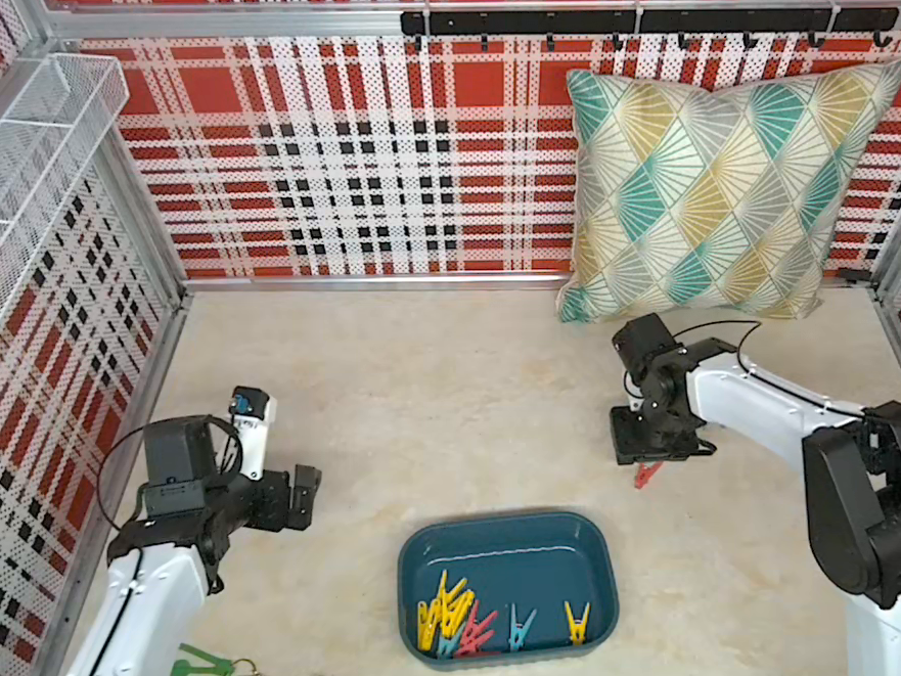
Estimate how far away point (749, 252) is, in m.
1.03
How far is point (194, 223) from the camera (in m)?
1.20
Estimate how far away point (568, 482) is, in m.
1.02
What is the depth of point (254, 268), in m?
1.28
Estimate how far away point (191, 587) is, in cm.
58.1
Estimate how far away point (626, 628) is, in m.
0.88
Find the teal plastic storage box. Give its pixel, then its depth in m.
(565, 555), 0.933 m
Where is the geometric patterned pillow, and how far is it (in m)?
(723, 198), 0.956 m
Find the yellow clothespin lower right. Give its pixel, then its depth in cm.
(577, 627), 86.6 cm
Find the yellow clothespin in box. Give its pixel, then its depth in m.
(446, 613), 0.867 m
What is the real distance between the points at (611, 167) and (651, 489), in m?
0.43
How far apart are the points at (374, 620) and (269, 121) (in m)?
0.69
